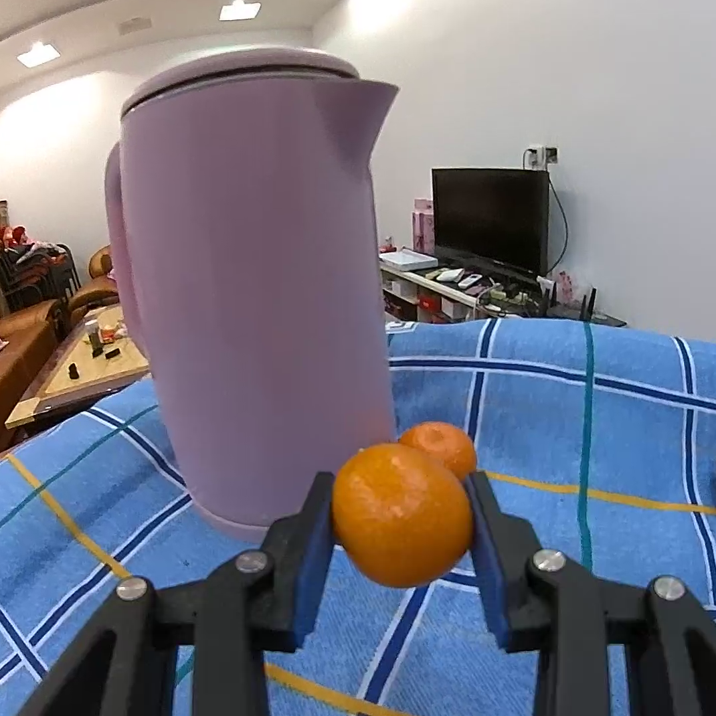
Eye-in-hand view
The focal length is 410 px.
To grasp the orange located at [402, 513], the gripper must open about 3.3 cm.
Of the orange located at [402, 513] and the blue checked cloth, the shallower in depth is the orange.
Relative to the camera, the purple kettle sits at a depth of 13.0 cm.
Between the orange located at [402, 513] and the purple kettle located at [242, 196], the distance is 12.0 cm.
